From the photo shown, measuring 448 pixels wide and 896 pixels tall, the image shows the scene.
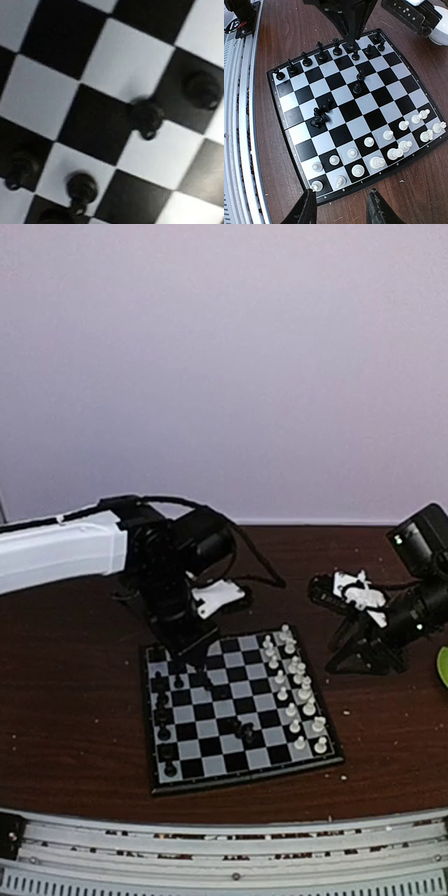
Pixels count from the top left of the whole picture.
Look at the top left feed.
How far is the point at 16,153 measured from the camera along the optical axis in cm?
17.5

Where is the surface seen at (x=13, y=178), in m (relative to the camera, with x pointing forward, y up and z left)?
(0.160, -0.029, 0.044)

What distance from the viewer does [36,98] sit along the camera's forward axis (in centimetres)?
17.1

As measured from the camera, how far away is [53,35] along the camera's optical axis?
16.2 centimetres

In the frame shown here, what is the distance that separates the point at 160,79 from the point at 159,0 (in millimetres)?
35

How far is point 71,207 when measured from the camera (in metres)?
0.162

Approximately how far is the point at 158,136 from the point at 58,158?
49mm

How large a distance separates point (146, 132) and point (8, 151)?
7.0 centimetres

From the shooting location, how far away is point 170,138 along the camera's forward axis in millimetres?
173

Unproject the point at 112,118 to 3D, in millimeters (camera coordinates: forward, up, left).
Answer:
(171, -3, 0)

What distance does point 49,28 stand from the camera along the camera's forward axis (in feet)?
0.528

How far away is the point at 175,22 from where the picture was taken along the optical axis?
6.18 inches

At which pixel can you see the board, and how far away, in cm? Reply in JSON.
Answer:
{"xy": [125, 48], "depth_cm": 16.1}

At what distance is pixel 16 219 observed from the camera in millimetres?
191

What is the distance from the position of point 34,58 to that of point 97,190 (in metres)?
0.070
